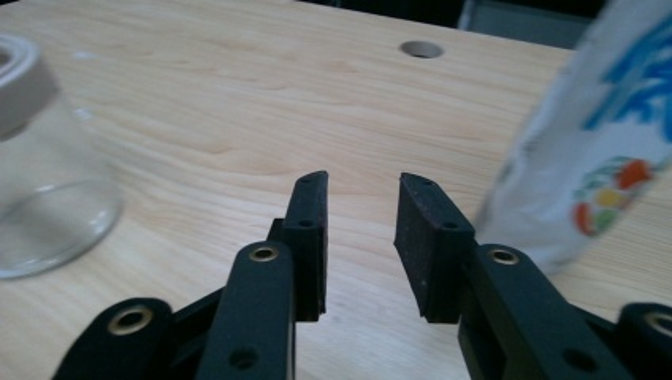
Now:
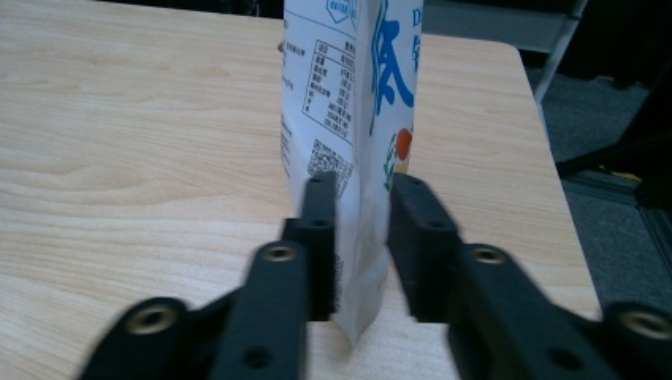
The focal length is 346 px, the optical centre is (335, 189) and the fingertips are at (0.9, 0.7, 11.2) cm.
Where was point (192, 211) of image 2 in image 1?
[345, 208]
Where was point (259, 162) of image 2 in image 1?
[401, 165]
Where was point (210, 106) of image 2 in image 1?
[342, 102]
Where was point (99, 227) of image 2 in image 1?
[258, 211]
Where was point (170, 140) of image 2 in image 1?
[310, 132]
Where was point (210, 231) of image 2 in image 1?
[366, 232]
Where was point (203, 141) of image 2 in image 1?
[343, 137]
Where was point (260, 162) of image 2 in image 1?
[403, 165]
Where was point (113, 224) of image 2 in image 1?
[271, 210]
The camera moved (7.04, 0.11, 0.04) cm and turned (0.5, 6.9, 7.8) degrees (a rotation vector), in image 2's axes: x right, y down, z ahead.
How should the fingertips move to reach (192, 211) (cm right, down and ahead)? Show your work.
Match in image 1: (345, 208)
Lens distortion: small
Corrected for the turn = (345, 208) rotated by (-0.5, -6.9, -7.8) degrees = (306, 212)
Disparity in x = 306 − 192 = 114 px
Pixels from centre = 306 − 335 = -29 px
Depth = (focal length × move right − pixels from centre × move ahead) / disparity = (346 × 7.04 − (-29) × 0.04) / 114 = (2435.84 − (-1.16)) / 114 = 2437 / 114 = 21.4 cm
Right of the camera = (x − centre x) × depth / focal length = (192 − 335) × 21.4 / 346 = -8.8 cm
Down from the camera = (y − centre y) × depth / focal length = (211 − 189) × 21.4 / 346 = 1.4 cm
From the fingertips = (right, down, depth) − fingertips = (-8.8, 1.4, 21.4) − (0.9, 0.7, 11.2) = (-9.7, 0.7, 10.2) cm
Is that point where the fingertips would close? no
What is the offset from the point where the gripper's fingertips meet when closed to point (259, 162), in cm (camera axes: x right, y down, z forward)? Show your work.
Match in image 1: (401, 165)
Lens distortion: small
Corrected for the turn = (401, 165) rotated by (-0.5, -6.9, -7.8) degrees = (355, 163)
Disparity in x = 355 − 259 = 96 px
Pixels from centre = 355 − 335 = 20 px
Depth = (focal length × move right − pixels from centre × move ahead) / disparity = (346 × 7.04 − 20 × 0.04) / 96 = (2435.84 − 0.8) / 96 = 2435.04 / 96 = 25.4 cm
Right of the camera = (x − centre x) × depth / focal length = (259 − 335) × 25.4 / 346 = -5.6 cm
Down from the camera = (y − centre y) × depth / focal length = (162 − 189) × 25.4 / 346 = -2.0 cm
From the fingertips = (right, down, depth) − fingertips = (-5.6, -2.0, 25.4) − (0.9, 0.7, 11.2) = (-6.5, -2.7, 14.2) cm
Is that point where the fingertips would close? no
